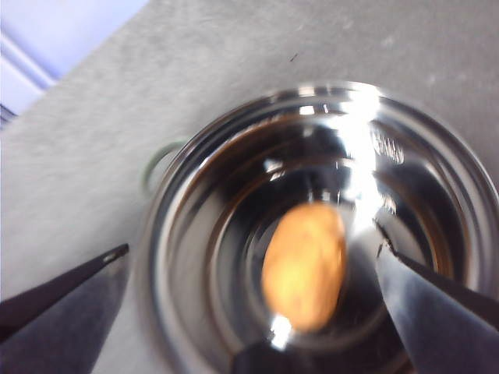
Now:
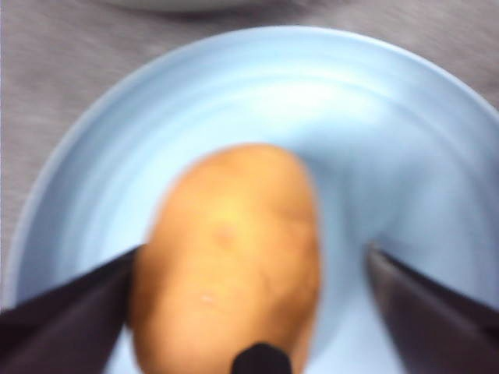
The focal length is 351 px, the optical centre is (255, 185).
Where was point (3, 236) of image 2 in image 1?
out of view
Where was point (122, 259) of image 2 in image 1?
on the gripper
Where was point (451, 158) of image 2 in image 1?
out of view
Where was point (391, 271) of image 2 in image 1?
on the gripper
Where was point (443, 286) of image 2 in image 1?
on the gripper
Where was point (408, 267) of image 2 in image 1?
on the gripper
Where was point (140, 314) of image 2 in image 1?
on the gripper
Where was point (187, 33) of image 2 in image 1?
out of view
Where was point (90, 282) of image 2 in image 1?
on the gripper
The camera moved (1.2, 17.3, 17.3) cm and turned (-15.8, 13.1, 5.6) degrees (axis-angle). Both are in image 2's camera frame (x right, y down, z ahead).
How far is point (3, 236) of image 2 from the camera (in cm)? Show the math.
Match in image 1: out of view, so can't triangulate
Depth ~ 16.5 cm
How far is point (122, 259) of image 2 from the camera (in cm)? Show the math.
Match in image 1: it moves with the camera, so can't triangulate
Depth ~ 11.2 cm
